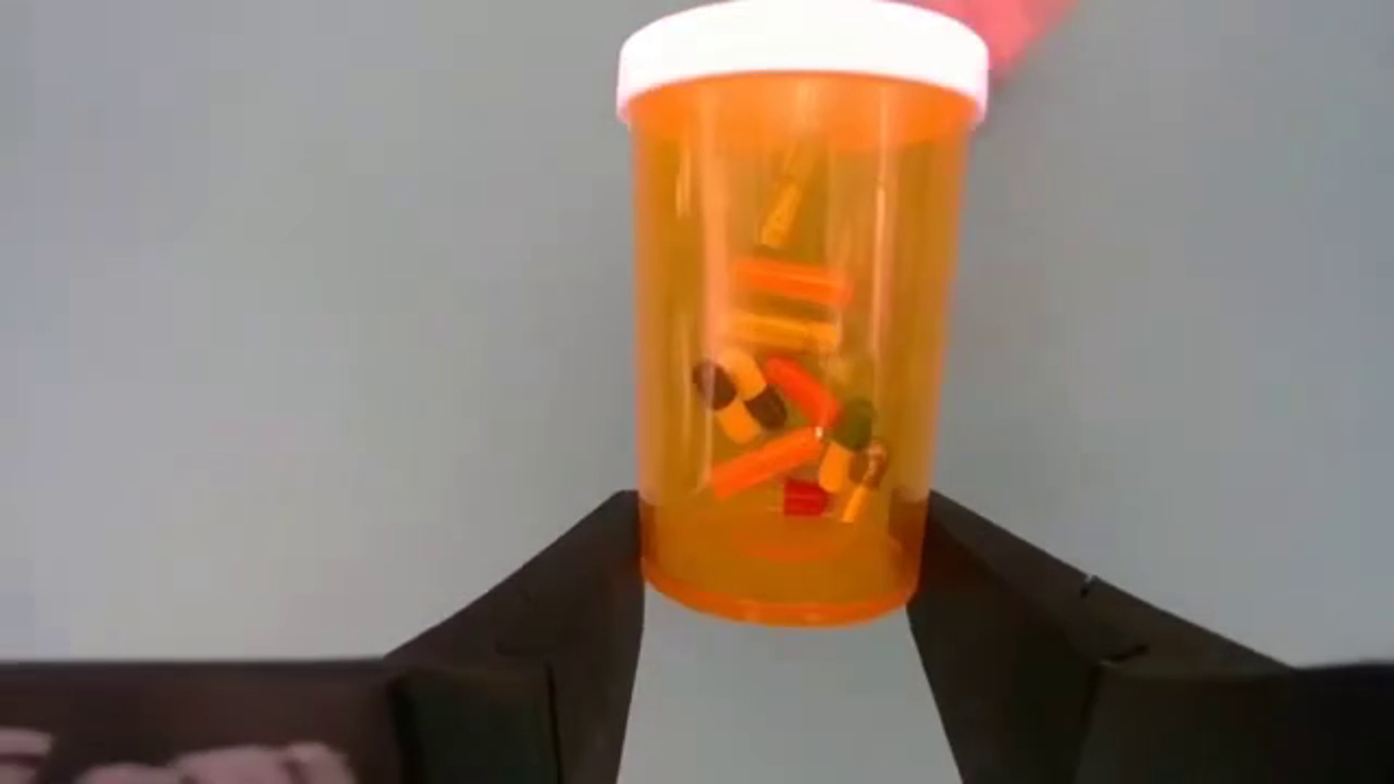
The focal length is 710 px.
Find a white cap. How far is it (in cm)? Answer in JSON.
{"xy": [737, 35], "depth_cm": 7.4}
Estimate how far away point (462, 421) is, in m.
0.15
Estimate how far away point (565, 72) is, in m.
0.14
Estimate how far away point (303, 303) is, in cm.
15.5
